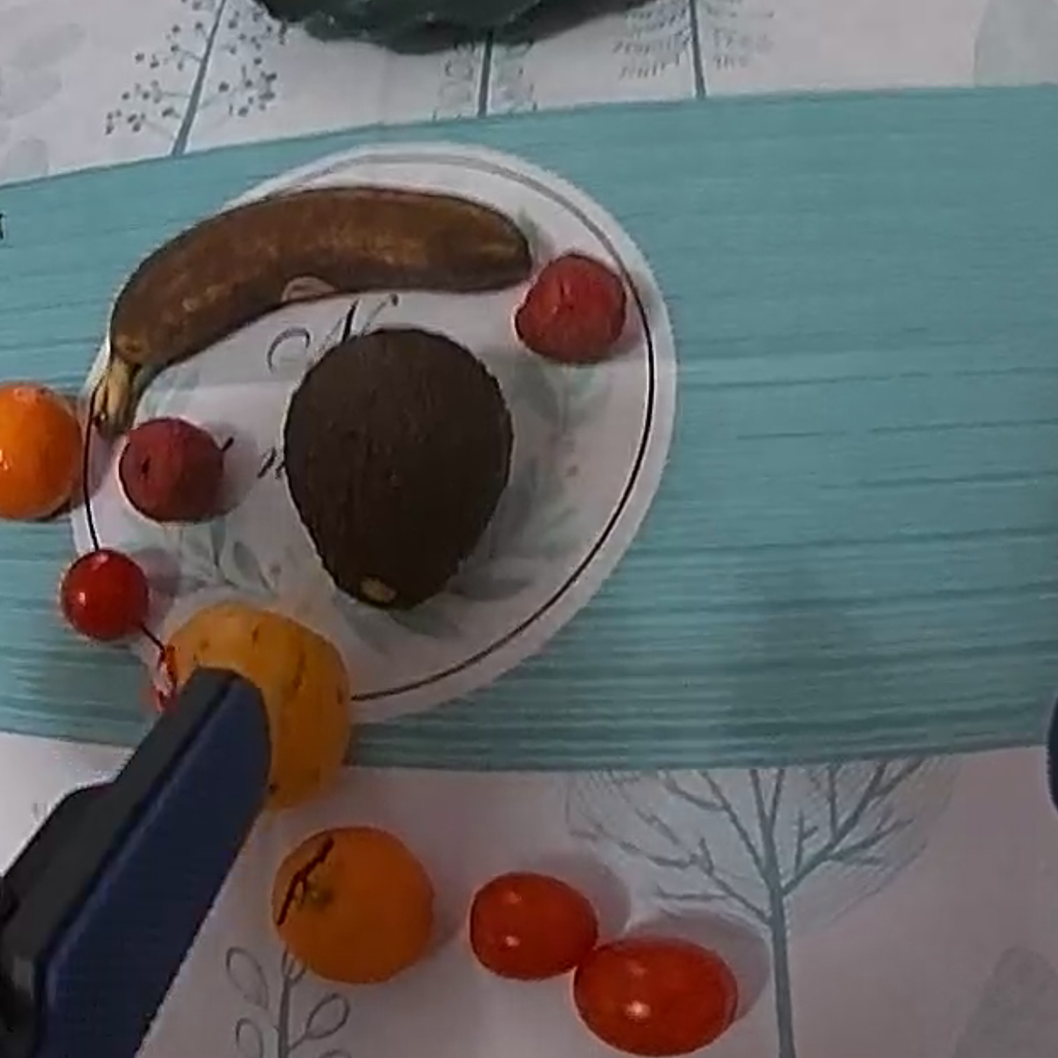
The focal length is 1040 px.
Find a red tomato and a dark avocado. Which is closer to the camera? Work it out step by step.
Red tomato: at (651, 994), depth: about 20.2 cm
Dark avocado: at (396, 450), depth: about 24.6 cm
Comparison: 20.2 < 24.6
Closer: red tomato
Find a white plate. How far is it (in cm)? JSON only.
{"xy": [593, 427], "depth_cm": 30.2}
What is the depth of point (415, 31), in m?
0.395
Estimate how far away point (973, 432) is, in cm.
29.0
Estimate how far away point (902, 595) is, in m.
0.269
